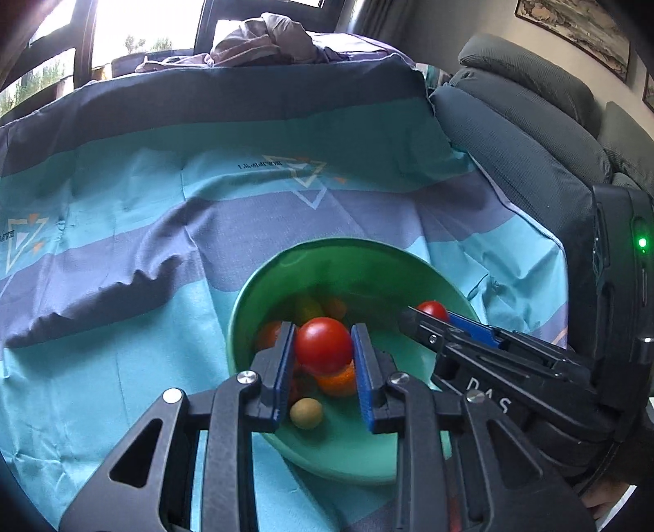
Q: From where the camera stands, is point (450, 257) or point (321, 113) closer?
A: point (450, 257)
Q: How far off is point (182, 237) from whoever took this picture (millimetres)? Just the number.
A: 262
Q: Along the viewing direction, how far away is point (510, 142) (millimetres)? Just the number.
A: 506
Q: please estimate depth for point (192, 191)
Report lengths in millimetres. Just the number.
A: 317
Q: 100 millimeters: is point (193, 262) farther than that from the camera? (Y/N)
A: Y
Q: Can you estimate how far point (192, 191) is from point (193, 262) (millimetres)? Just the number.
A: 152
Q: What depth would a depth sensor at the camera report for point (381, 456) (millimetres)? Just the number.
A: 159
